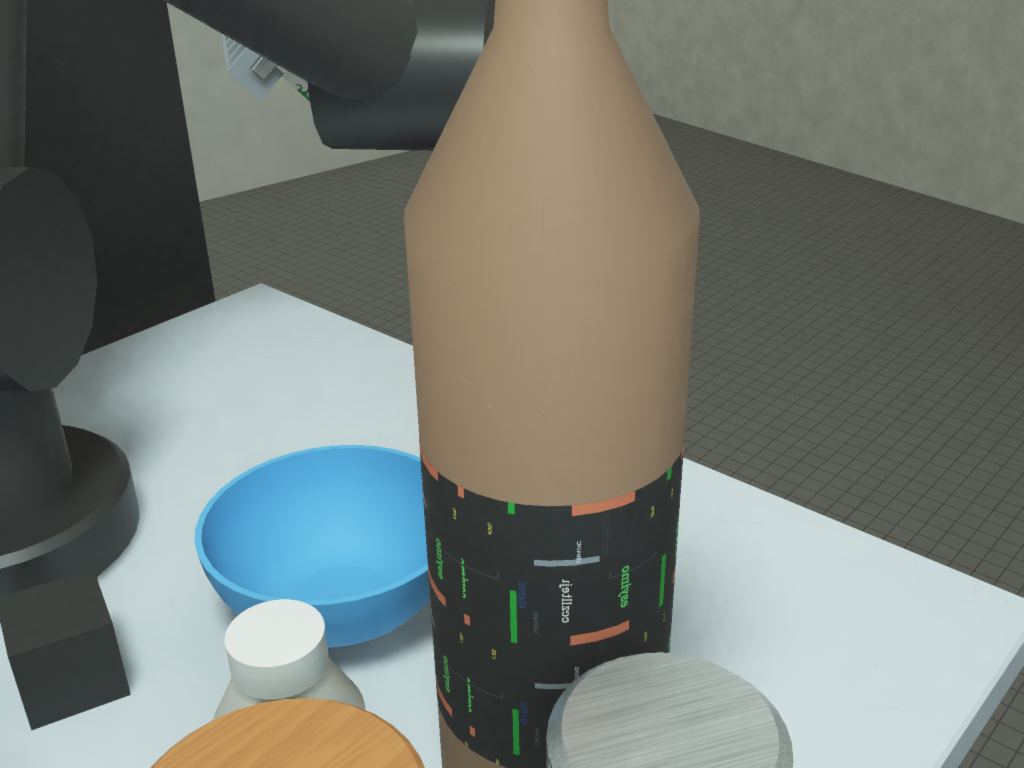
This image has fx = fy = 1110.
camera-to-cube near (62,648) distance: 45.3cm
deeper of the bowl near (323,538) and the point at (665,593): the bowl near (323,538)
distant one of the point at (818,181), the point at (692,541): the point at (818,181)
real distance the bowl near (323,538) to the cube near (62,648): 14.0cm
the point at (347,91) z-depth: 66.9cm
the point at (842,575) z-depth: 54.1cm
